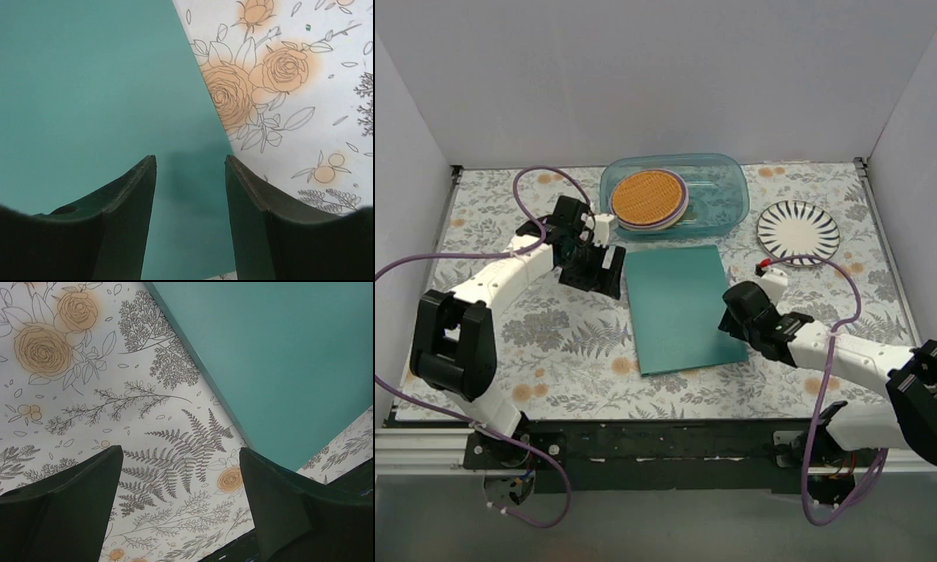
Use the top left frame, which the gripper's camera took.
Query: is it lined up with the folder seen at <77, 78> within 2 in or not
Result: no
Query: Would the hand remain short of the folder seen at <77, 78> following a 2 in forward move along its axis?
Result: yes
